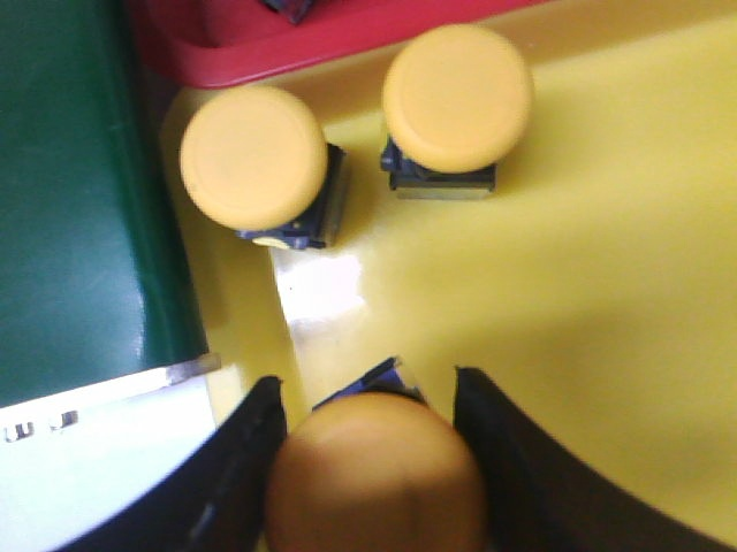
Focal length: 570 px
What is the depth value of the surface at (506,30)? 19.7 centimeters.
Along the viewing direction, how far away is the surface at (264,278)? 21.6 centimeters.
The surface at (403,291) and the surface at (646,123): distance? 11.1 centimeters.
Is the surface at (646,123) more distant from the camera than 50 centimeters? No.
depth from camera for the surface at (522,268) 21.5 centimeters.
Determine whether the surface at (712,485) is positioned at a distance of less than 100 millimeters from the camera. No.
